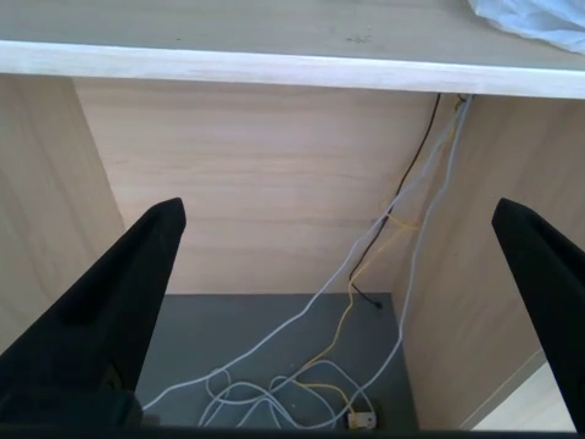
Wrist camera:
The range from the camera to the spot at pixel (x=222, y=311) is 108.3 cm.
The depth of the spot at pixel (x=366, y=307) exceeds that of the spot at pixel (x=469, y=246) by 39.4 cm.
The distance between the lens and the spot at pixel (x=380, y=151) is 80.2 cm.
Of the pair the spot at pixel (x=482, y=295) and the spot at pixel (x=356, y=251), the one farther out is the spot at pixel (x=356, y=251).
